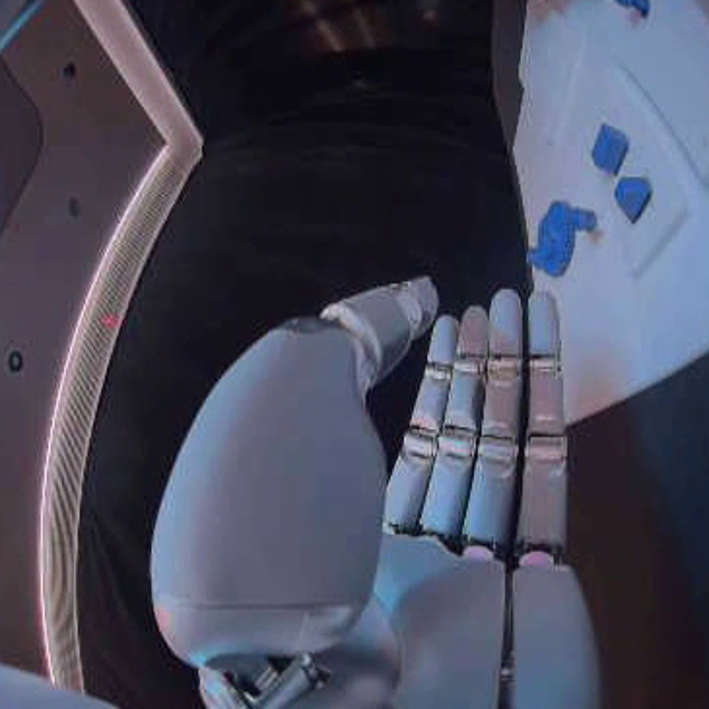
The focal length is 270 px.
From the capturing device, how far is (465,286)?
2.378 ft

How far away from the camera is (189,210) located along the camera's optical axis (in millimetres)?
1270

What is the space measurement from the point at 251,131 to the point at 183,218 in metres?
0.583

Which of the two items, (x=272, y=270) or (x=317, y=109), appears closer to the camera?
(x=272, y=270)

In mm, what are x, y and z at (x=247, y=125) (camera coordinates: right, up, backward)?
(-688, 1189, -1389)

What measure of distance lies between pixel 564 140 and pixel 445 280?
57.7cm

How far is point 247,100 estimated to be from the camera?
4.062 feet

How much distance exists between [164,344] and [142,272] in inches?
23.30

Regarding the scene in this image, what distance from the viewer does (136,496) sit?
0.838 meters

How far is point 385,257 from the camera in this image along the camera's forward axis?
817 millimetres

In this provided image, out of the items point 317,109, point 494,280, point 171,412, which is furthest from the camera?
point 317,109

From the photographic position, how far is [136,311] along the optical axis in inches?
45.60

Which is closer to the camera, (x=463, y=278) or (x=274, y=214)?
(x=463, y=278)

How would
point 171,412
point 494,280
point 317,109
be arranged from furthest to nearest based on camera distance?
point 317,109 → point 171,412 → point 494,280

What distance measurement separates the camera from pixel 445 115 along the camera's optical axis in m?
0.959

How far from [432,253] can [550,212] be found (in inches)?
23.48

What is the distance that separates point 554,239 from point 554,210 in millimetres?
24

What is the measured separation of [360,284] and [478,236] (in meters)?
0.405

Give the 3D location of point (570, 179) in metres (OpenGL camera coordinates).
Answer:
(0.196, 0.134, -0.174)

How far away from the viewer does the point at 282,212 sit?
1.009 metres

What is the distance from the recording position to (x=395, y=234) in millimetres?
835

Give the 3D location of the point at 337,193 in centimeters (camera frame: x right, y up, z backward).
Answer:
(-7.0, 50.4, -95.8)

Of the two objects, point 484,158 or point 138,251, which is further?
point 138,251
